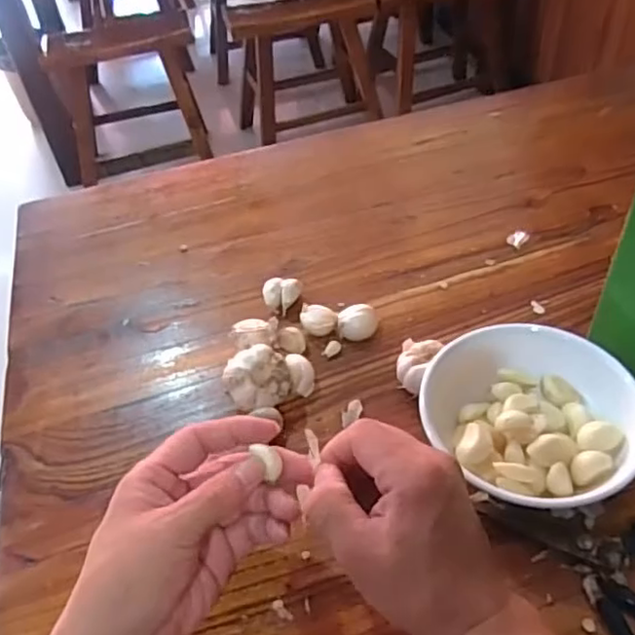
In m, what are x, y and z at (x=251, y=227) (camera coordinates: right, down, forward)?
(-0.069, -0.094, 0.676)

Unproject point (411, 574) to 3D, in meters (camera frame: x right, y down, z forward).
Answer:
(0.048, 0.131, 0.331)

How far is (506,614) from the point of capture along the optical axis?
33.3 cm

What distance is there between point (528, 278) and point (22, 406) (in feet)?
1.492

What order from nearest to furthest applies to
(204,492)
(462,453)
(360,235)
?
(204,492), (462,453), (360,235)

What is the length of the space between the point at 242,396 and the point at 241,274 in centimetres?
17.4

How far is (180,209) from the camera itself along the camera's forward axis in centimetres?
71.2

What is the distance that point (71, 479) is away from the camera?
0.485 m

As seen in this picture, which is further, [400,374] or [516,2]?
[516,2]

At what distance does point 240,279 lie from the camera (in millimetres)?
626

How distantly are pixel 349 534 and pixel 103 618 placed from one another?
13.2 cm

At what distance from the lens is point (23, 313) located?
0.617 meters

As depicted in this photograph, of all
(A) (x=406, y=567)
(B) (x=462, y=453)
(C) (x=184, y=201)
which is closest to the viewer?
(A) (x=406, y=567)

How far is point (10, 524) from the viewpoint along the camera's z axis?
0.468 meters

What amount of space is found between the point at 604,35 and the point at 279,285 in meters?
1.678

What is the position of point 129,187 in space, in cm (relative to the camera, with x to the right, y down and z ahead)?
(-21.9, -15.1, 75.2)

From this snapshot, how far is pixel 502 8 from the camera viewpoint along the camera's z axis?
2.126 meters

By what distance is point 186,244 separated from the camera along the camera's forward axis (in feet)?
2.190

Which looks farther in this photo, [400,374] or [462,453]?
[400,374]

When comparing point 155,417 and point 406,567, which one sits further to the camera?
point 155,417

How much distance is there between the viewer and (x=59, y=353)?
0.578 meters

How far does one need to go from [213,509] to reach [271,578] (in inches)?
3.40

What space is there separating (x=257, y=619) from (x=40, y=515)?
176mm
